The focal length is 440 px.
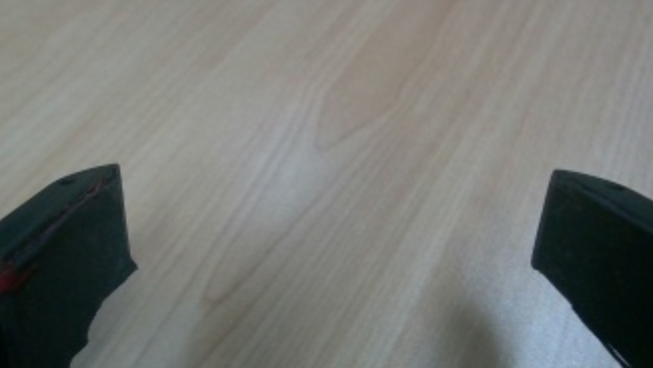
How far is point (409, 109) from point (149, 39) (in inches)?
4.38

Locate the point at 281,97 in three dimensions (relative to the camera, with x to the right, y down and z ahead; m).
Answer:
(-0.017, -0.032, 0.156)

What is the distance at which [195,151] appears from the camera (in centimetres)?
14.4

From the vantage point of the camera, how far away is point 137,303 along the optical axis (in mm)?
117

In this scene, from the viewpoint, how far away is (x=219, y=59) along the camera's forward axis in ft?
0.551

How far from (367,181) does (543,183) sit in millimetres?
52

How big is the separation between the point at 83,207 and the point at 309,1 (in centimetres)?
14.5

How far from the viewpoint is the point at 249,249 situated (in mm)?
125

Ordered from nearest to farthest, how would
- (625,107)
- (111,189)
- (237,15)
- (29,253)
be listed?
(29,253), (111,189), (625,107), (237,15)

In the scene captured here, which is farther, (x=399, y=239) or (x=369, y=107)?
(x=369, y=107)

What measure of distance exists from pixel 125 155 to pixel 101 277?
0.076m

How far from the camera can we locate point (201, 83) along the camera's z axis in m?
0.161

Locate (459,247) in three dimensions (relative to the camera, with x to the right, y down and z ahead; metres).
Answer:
(0.037, 0.017, 0.125)

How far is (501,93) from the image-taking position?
155 millimetres

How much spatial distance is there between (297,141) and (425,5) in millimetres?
87

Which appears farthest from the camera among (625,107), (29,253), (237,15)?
(237,15)

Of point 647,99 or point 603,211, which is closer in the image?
point 603,211

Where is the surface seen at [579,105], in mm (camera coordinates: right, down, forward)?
(84, -27, 152)

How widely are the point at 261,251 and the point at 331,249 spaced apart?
0.066 ft

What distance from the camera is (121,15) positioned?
18.5 cm

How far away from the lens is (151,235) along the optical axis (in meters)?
0.128

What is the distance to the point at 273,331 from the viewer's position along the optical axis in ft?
0.371

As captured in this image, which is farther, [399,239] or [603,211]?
[399,239]
